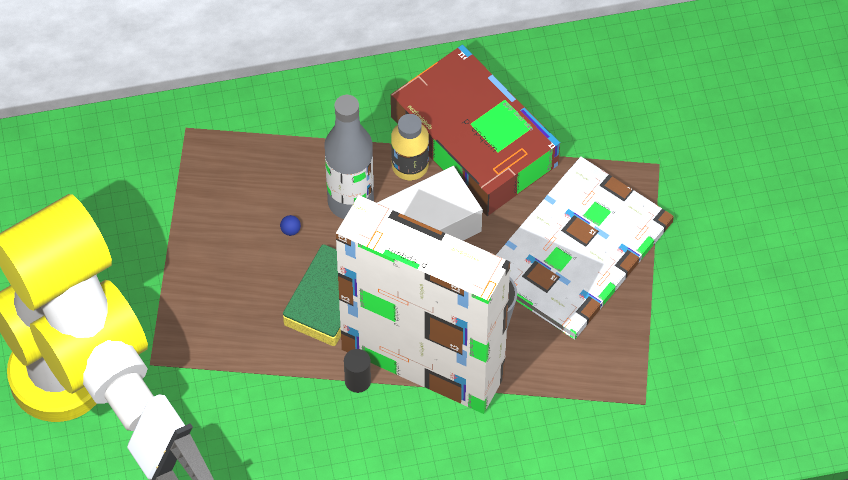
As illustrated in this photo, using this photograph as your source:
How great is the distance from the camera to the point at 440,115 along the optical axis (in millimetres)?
3850

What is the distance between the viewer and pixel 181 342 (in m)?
3.75

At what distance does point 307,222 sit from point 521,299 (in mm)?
298

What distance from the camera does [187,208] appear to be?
3.85 meters

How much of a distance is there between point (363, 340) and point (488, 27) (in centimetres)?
74.6

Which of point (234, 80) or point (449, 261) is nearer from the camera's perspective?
point (449, 261)

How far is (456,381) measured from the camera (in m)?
3.66

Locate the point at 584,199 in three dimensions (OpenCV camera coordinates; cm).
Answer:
(20.7, -5.2, 383.6)

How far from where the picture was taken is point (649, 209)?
3.83 m

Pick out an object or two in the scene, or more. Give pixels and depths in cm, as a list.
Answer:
- box [423,303]: 352.8 cm
- bottle [348,158]: 371.2 cm

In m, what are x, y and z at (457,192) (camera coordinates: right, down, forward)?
(0.043, -0.061, 3.791)

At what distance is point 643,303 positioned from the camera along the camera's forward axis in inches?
148.77

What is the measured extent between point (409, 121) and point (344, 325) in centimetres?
29.1

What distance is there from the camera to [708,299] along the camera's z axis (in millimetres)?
3783

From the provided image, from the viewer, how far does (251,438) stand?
368.6 centimetres

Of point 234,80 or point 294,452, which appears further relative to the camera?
point 234,80

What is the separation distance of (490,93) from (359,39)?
422 mm
